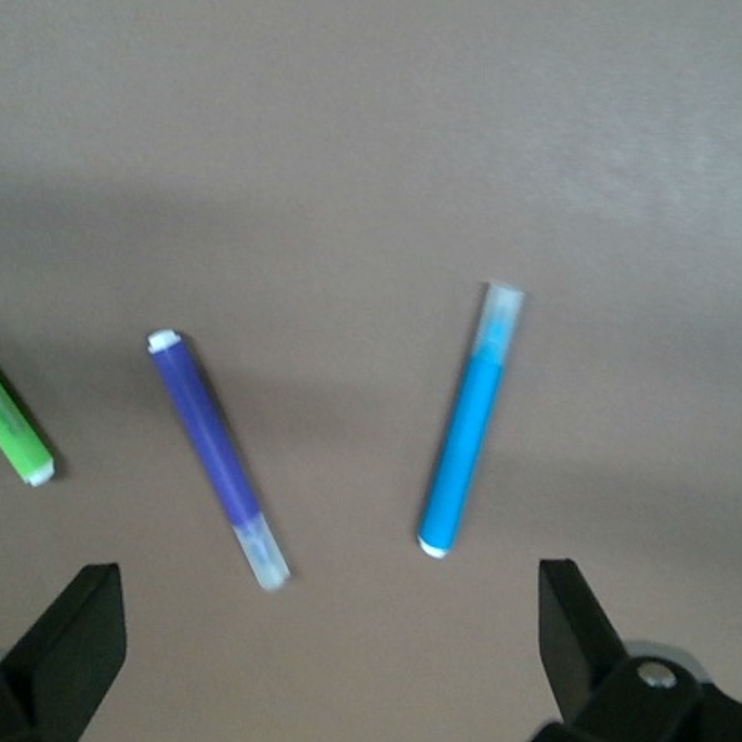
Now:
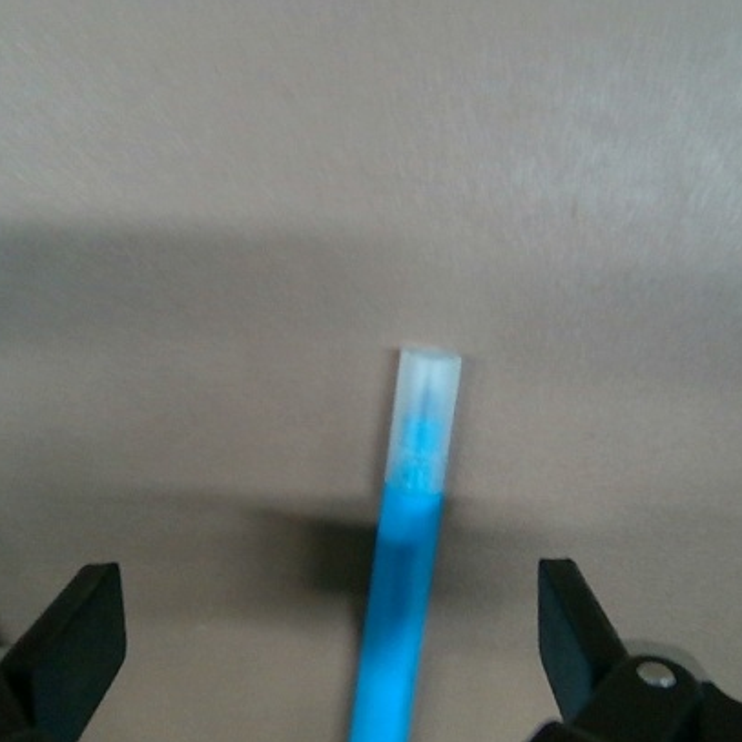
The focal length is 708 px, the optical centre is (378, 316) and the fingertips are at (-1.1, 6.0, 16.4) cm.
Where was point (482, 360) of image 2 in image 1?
[534, 294]
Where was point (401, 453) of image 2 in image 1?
[484, 339]
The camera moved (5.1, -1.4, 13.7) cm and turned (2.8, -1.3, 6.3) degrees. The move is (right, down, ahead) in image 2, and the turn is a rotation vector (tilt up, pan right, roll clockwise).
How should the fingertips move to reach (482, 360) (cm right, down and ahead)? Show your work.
In image 1: (534, 294)
Lens distortion: small
With the camera's turn undone = (534, 294) rotated by (-2.8, 1.3, -6.3) degrees = (549, 311)
Shift in x = 549 - 482 = 67 px
Pixels from centre = 549 - 378 = 171 px
Depth = (focal length * move right - pixels from centre * move ahead) / shift = (708 * 5.1 - 171 * 13.7) / 67 = (3610.8 - 2342.7) / 67 = 1268.1 / 67 = 18.9 cm
Right of the camera = (x - centre x) * depth / focal length = (482 - 378) * 18.9 / 708 = 2.8 cm
Down from the camera = (y - centre y) * depth / focal length = (360 - 316) * 18.9 / 708 = 1.2 cm
From the fingertips = (right, down, depth) - fingertips = (2.8, 1.2, 18.9) - (-1.1, 6.0, 16.4) = (3.9, -4.8, 2.5) cm
Would the fingertips close on that exact spot? no
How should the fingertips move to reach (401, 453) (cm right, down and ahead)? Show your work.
In image 1: (484, 339)
Lens distortion: small
With the camera's turn undone = (484, 339) rotated by (-2.8, 1.3, -6.3) degrees = (505, 361)
Shift in x = 505 - 401 = 104 px
Pixels from centre = 505 - 378 = 127 px
Depth = (focal length * move right - pixels from centre * move ahead) / shift = (708 * 5.1 - 127 * 13.7) / 104 = (3610.8 - 1739.9) / 104 = 1870.9 / 104 = 18.0 cm
Right of the camera = (x - centre x) * depth / focal length = (401 - 378) * 18.0 / 708 = 0.6 cm
Down from the camera = (y - centre y) * depth / focal length = (453 - 316) * 18.0 / 708 = 3.5 cm
From the fingertips = (right, down, depth) - fingertips = (0.6, 3.5, 18.0) - (-1.1, 6.0, 16.4) = (1.7, -2.5, 1.6) cm
Would the fingertips close on that exact spot? no
